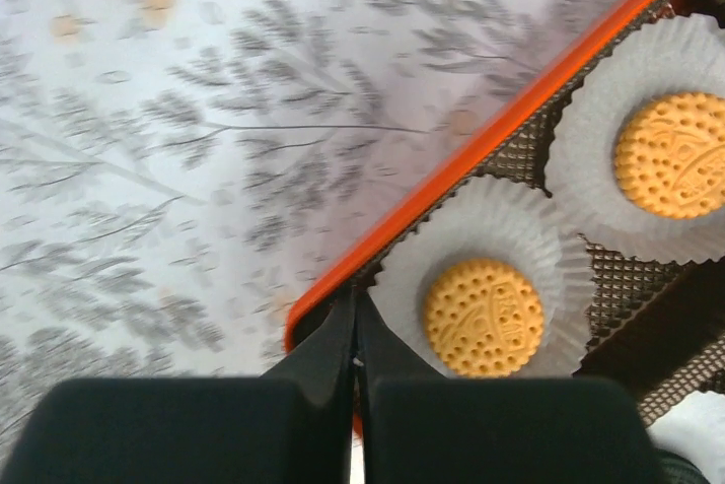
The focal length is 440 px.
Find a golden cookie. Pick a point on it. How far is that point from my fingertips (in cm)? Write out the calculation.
Where the fingertips would meet: pixel (358, 300), depth ≈ 14.9 cm
Golden cookie: pixel (685, 151), depth ≈ 15.5 cm
Forward = object depth - fingertip depth = 15.5 - 14.9 = 0.6 cm
Right of the fingertips ≈ 11.8 cm
Down from the fingertips ≈ -5.2 cm
Distance = √(forward² + right² + down²) = √(0.6² + 11.8² + (-5.2)²) = 12.9 cm
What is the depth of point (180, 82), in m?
0.185
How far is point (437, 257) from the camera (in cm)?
15.9
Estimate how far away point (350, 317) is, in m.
0.117
